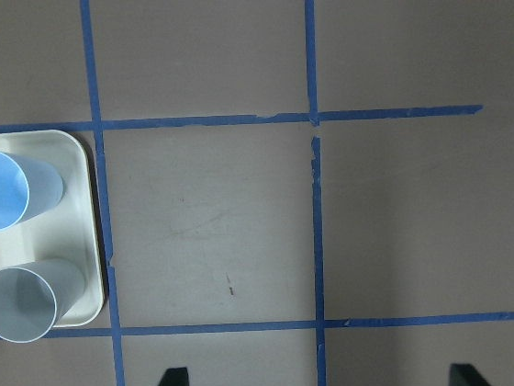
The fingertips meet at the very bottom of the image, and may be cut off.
Aligning the TCP with the cup at (x=30, y=294) requires a shift to the left.
The forward offset of the cup at (x=30, y=294) from the gripper's fingertips along the approach axis is 11.9 in.
